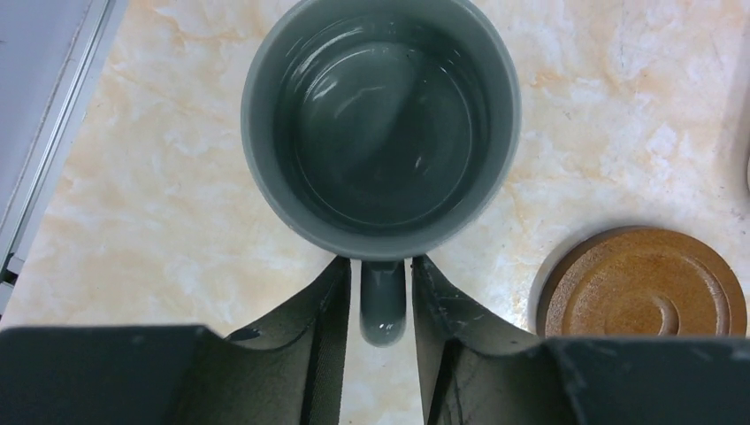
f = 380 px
Of the handle and the grey mug, the one closer to the gripper's fingertips is the handle.
